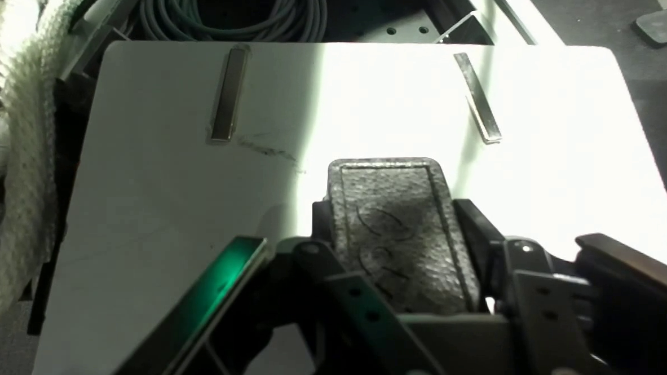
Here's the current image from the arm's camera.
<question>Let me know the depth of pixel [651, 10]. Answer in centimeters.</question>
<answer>Somewhere near 35.6cm.</answer>
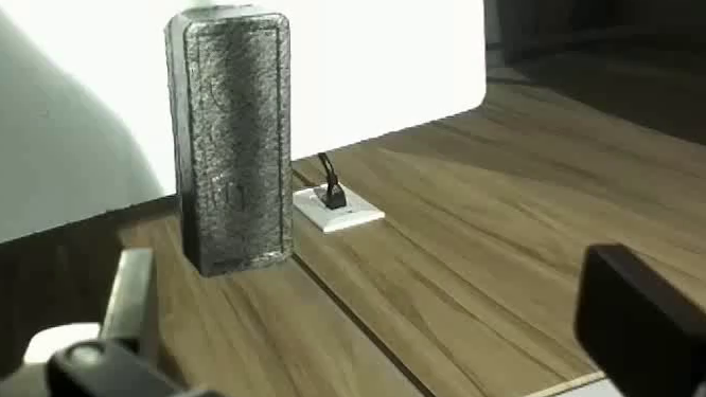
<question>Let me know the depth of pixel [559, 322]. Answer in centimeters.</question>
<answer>Somewhere near 77.5cm.</answer>
